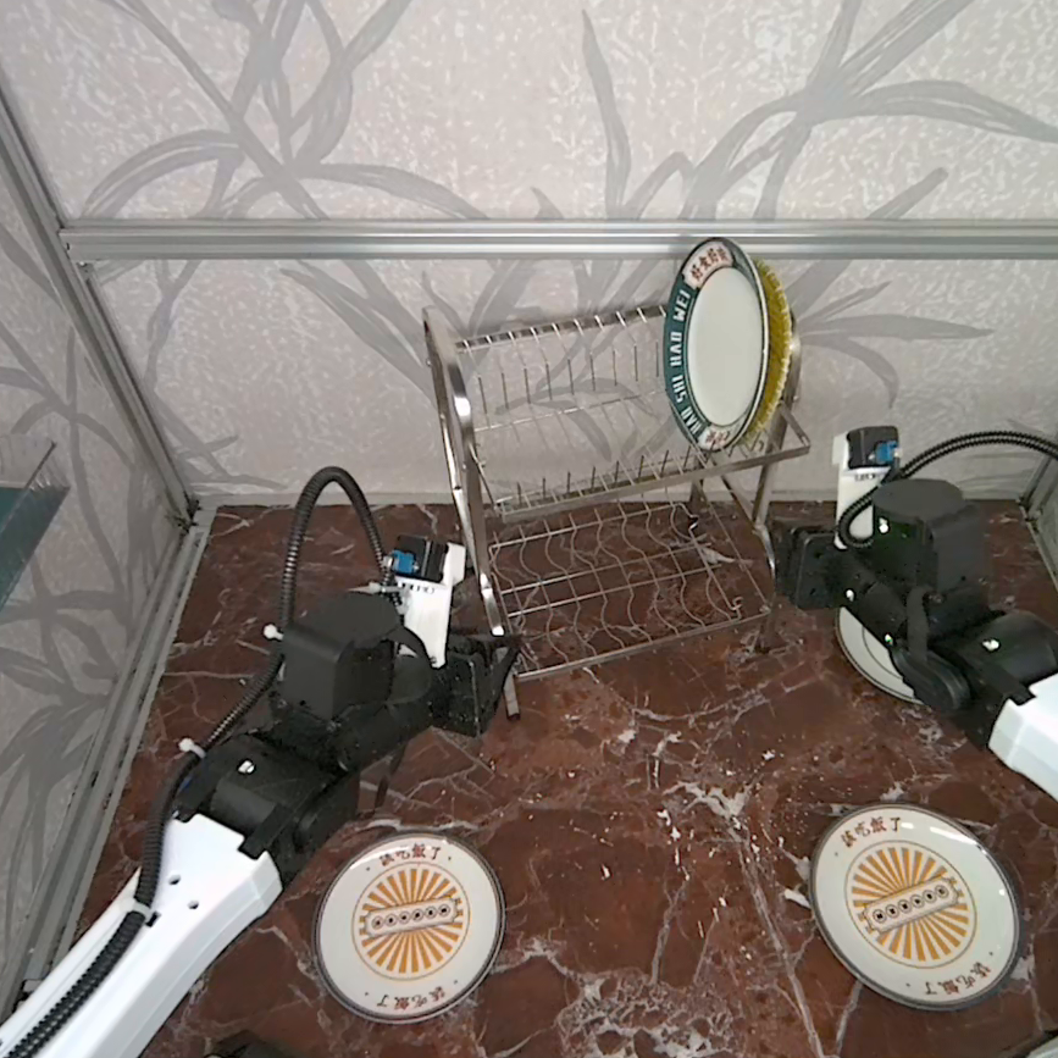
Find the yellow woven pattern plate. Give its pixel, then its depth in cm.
(785, 363), 80.8 cm
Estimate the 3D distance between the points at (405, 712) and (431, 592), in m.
0.090
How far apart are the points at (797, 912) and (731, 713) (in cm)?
23.1
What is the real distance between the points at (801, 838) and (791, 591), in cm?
33.9
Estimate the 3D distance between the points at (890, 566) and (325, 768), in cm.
39.3
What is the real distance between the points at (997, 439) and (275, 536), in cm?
90.7
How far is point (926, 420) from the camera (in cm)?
120.1
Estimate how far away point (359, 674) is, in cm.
55.2
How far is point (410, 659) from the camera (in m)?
0.653
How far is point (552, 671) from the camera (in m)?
0.968
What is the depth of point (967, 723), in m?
0.573
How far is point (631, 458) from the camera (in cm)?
124.2
